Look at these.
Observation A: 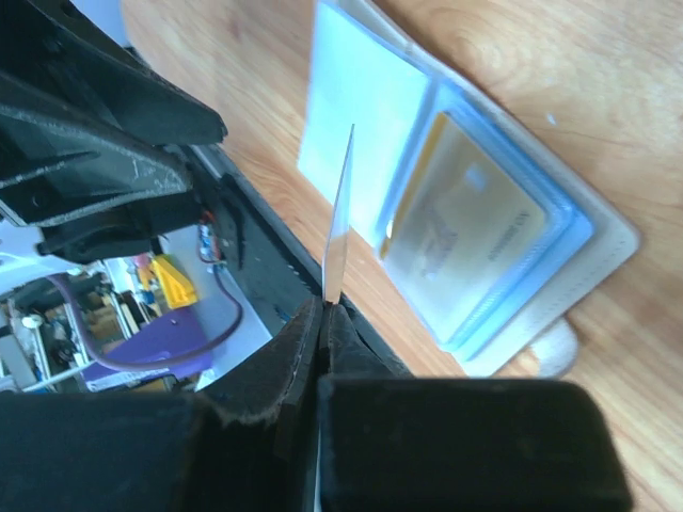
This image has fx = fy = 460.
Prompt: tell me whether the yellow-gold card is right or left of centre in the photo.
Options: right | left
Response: right

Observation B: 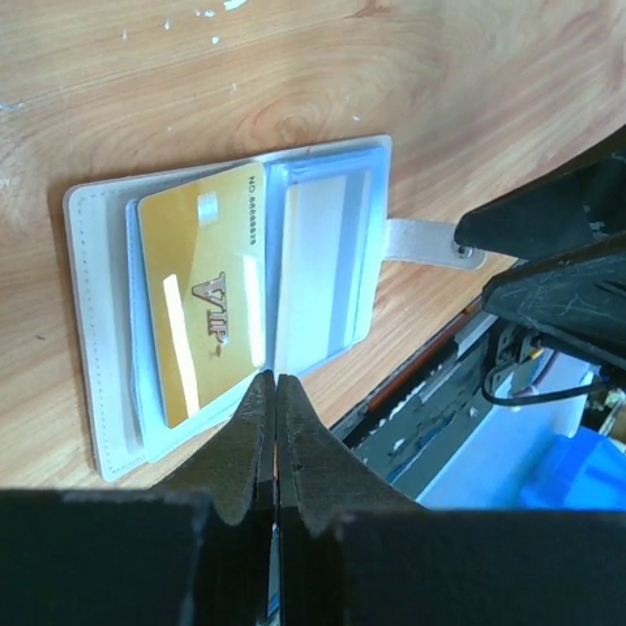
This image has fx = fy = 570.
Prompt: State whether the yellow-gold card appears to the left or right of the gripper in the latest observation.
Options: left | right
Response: left

